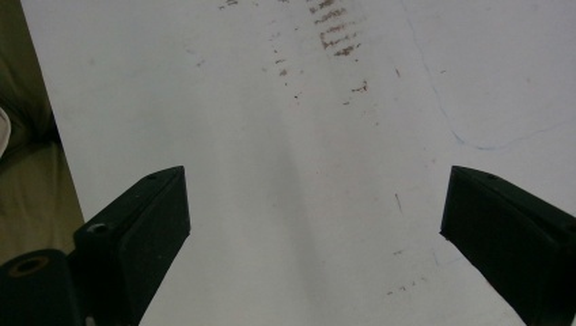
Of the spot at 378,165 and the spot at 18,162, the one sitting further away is the spot at 18,162.
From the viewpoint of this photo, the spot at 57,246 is 342 millimeters away.
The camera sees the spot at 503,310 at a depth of 233 millimeters.
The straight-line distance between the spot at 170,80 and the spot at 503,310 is 324 millimeters.
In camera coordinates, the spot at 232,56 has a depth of 243 millimeters.
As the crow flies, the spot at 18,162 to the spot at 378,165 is 412 millimeters.
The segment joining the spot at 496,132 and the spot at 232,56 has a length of 228 millimeters.
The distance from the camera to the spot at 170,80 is 239 millimeters.
